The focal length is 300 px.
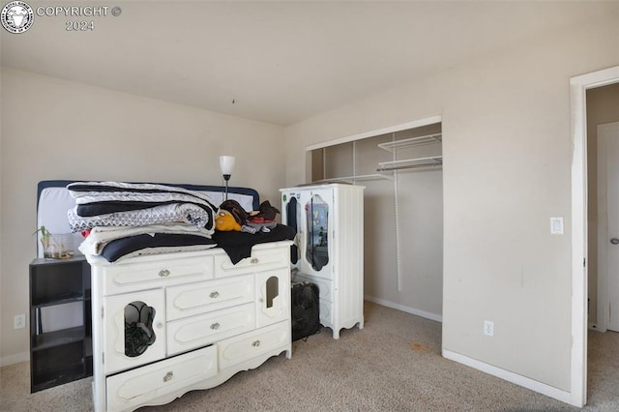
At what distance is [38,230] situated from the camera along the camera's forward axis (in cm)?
224

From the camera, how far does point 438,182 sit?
3268 mm

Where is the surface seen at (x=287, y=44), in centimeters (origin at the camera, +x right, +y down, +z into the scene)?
(-15, -110, 203)

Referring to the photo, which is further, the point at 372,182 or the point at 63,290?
the point at 372,182

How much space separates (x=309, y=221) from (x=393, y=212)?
3.99 feet

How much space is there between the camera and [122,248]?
1.60 m

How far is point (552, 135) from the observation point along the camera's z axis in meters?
1.94

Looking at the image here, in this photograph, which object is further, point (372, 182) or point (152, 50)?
point (372, 182)

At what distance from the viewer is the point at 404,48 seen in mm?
2104

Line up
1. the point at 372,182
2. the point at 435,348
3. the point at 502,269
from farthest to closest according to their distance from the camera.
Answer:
1. the point at 372,182
2. the point at 435,348
3. the point at 502,269

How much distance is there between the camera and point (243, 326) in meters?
2.14

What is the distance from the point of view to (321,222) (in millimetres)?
2984

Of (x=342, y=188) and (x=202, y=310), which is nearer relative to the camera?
(x=202, y=310)

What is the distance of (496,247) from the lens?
2.18 m

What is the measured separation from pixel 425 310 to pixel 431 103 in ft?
7.39

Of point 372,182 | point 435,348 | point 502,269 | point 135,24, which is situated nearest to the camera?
point 135,24

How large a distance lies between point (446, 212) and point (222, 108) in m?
2.53

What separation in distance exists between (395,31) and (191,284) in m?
2.08

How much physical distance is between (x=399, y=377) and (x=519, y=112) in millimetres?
2064

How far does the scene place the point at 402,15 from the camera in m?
1.74

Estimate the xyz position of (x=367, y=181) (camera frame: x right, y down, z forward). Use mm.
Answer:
(764, -328, 3936)

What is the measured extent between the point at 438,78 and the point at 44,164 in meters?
3.34

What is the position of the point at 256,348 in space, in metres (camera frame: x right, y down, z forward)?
(-0.39, 1.06, 2.20)
